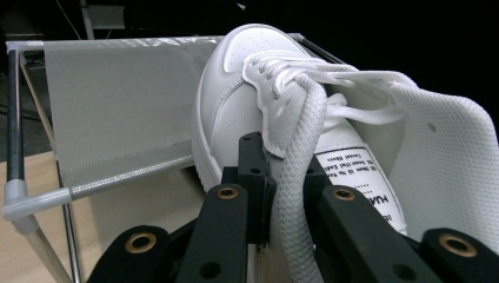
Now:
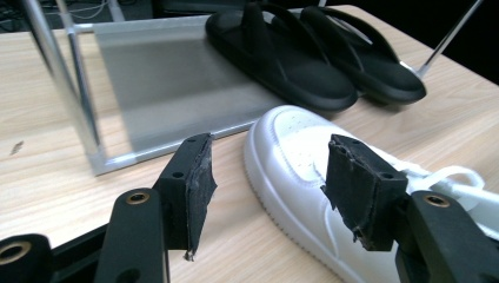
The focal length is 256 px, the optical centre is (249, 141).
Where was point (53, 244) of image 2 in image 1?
out of view
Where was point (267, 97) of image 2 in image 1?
hidden
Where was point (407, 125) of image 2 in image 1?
hidden
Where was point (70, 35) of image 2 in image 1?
[57, 162]
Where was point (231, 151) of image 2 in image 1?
hidden
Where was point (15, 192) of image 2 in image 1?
out of view
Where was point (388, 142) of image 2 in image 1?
hidden
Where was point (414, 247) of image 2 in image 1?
on the gripper
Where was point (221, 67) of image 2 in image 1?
[185, 183]
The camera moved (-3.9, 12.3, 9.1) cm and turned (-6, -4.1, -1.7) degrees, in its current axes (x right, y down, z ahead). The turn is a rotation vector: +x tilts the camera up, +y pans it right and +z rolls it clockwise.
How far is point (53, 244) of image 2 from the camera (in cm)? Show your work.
In image 1: out of view, so can't triangulate
Estimated depth ≈ 18.1 cm
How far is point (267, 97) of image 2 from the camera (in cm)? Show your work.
In image 1: hidden, so can't triangulate
Estimated depth ≈ 32.0 cm
